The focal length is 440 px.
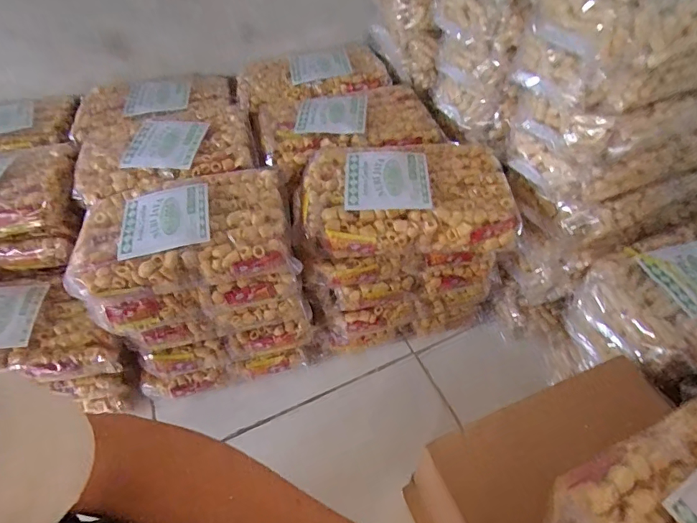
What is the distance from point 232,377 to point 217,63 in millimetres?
727

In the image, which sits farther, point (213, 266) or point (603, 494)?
point (213, 266)

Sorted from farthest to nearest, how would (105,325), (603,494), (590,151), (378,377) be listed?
(378,377), (105,325), (590,151), (603,494)

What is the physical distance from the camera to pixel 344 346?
68.8cm

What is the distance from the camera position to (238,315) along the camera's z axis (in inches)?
22.57

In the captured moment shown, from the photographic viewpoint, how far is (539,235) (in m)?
0.58

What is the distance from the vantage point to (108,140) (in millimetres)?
672

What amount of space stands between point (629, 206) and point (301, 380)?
50.6 cm

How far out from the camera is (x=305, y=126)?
0.64 meters

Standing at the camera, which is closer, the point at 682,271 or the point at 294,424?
the point at 682,271

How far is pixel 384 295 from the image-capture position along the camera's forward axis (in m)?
0.61

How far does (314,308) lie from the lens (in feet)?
2.08

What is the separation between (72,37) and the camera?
0.76 metres

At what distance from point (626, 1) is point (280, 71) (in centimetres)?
54.2

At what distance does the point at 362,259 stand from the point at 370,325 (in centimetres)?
14.1

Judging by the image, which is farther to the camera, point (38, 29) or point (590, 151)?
point (38, 29)

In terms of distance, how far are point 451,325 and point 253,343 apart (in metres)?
0.32

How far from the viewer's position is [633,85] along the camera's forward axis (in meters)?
0.43

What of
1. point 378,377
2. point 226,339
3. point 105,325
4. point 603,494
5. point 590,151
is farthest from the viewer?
point 378,377

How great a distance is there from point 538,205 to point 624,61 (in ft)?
0.64

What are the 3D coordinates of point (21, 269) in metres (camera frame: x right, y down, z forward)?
(-0.475, 0.011, 0.643)

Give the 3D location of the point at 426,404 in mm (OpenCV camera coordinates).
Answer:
(118, 214, 665)

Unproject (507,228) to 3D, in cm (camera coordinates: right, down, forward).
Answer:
(18.5, -3.8, 51.3)
